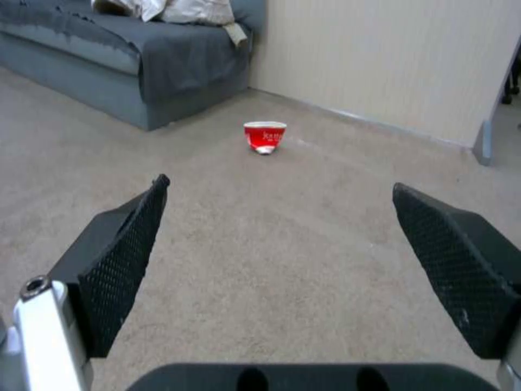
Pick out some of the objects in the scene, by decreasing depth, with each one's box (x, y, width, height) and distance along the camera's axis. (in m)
- beige partition panel: [251, 0, 270, 147]; 1.154 m
- dark gray blanket: [0, 0, 248, 103]; 1.022 m
- red paper bowl: [244, 122, 43, 33]; 0.977 m
- gray sofa: [0, 0, 264, 130]; 0.947 m

